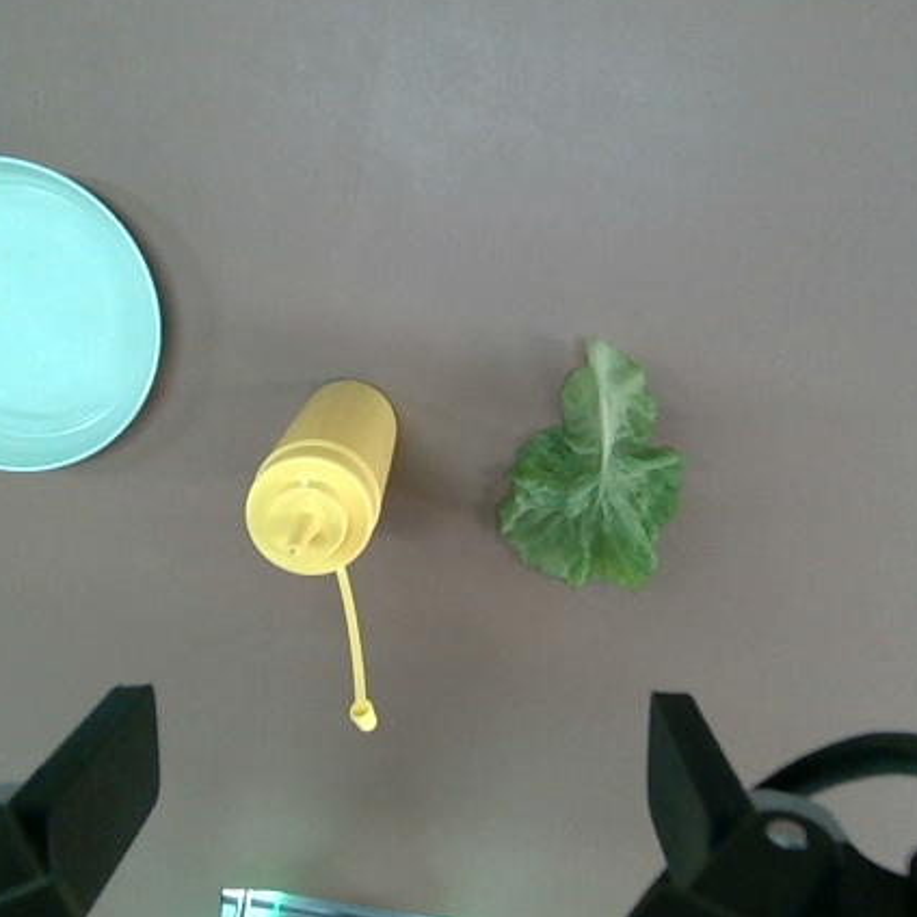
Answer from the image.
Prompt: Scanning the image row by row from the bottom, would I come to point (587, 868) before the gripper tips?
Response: Yes.

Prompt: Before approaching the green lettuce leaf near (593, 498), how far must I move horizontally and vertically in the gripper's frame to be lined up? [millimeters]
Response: Move the gripper 98mm to the right and 46mm down.

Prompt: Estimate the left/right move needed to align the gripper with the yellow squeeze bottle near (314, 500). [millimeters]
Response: Estimate: 58mm to the left.

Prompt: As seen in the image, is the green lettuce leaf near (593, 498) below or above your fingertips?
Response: In the image, the green lettuce leaf near (593, 498) is above the fingertips.

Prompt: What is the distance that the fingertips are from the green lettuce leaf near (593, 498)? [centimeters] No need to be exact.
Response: About 40cm straight-line.

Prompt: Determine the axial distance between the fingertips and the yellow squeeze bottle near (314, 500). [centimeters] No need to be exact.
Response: 23cm ahead.

